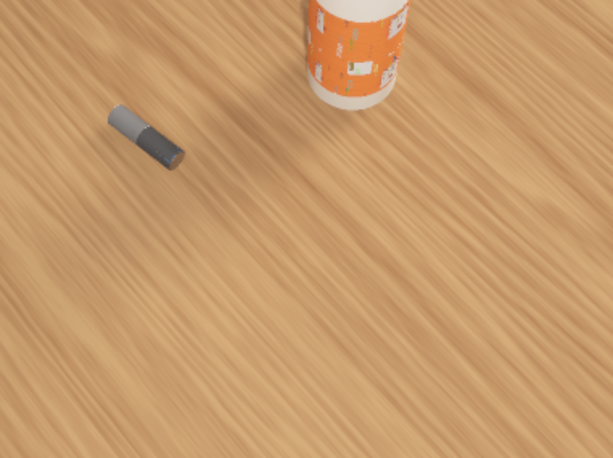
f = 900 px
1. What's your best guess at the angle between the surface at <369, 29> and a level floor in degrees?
90
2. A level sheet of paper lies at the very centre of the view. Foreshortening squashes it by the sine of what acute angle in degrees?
67
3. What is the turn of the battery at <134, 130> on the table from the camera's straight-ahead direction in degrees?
53
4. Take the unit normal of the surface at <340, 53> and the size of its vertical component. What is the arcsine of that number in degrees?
0
